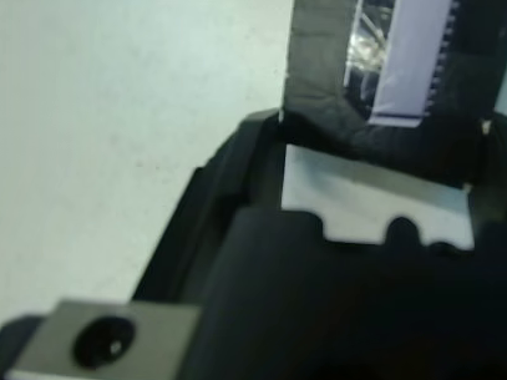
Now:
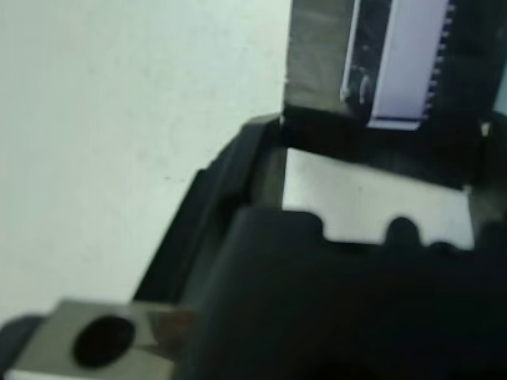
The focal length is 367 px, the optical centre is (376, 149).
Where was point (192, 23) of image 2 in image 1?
out of view
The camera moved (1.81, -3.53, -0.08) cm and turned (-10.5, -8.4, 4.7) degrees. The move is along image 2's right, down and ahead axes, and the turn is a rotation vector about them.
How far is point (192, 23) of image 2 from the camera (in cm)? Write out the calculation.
Match in image 1: out of view, so can't triangulate
Depth ≈ 14.1 cm
